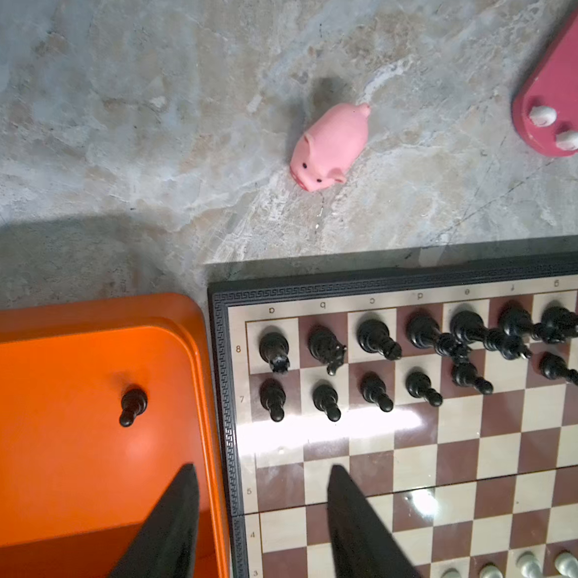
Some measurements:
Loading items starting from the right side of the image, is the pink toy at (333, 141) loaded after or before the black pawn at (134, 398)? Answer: Before.
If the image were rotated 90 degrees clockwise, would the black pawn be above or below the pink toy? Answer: Above.
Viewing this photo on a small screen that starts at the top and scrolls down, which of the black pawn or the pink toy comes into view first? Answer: The pink toy.
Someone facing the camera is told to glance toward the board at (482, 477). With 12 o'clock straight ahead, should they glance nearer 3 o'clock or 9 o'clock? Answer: 9 o'clock.
